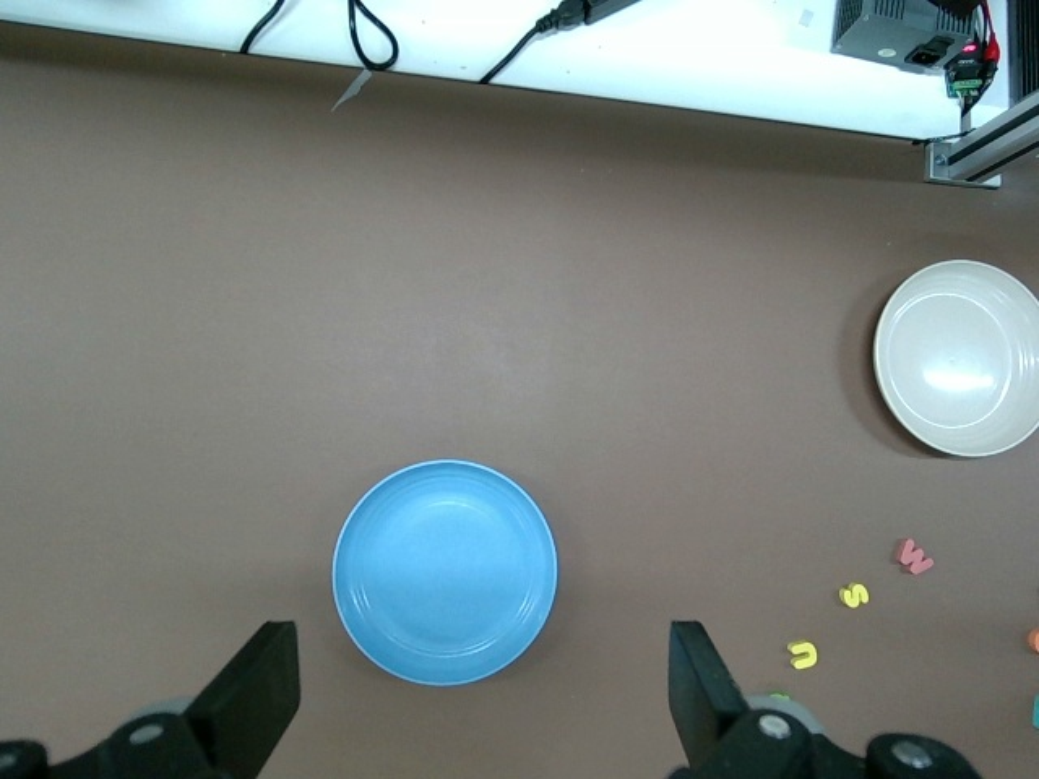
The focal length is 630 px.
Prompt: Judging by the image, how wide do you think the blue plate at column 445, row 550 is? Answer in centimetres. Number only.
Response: 19.7

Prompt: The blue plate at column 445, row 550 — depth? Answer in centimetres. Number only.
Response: 57.4

